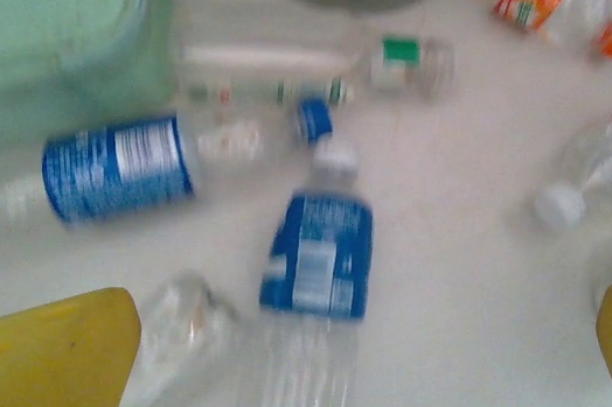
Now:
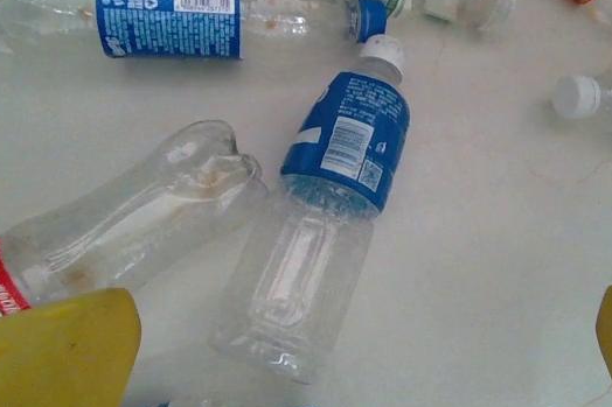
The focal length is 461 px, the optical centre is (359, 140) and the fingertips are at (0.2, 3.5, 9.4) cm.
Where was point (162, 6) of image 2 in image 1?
[109, 169]
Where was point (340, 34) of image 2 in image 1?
[289, 143]
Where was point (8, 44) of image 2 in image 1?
out of view
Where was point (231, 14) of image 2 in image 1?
[176, 160]
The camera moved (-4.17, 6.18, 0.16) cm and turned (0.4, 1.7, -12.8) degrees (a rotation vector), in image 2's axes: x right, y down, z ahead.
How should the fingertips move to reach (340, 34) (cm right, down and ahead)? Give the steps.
Same point in image 1: (289, 143)
Lens distortion: small
Without the rotation = (289, 143) rotated by (-0.4, -1.7, 12.8) degrees = (276, 129)
Parallax in y = 129 − 34 = 95 px
Pixels from centre = 129 − 140 = -11 px
Depth = (focal length × move down − pixels from centre × move ahead) / parallax = (461 × 6.18 − (-11) × 0.16) / 95 = (2848.98 − (-1.76)) / 95 = 2850.74 / 95 = 30.0 cm
Right of the camera = (x − centre x) × depth / focal length = (340 − 359) × 30.0 / 461 = -1.2 cm
Down from the camera = (y − centre y) × depth / focal length = (34 − 140) × 30.0 / 461 = -6.9 cm
From the fingertips = (right, down, depth) − fingertips = (-1.2, -6.9, 30.0) − (0.2, 3.5, 9.4) = (-1.4, -10.4, 20.6) cm
Between the fingers? no
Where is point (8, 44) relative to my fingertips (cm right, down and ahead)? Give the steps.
Same point in image 1: out of view, so can't triangulate
Estimated depth ≈ 25.0 cm
Right of the camera ≈ -19.3 cm
Down from the camera ≈ -5.3 cm
From the fingertips = (right, down, depth) − fingertips = (-19.3, -5.3, 25.0) − (0.2, 3.5, 9.4) = (-19.5, -8.8, 15.6) cm
Between the fingers? no
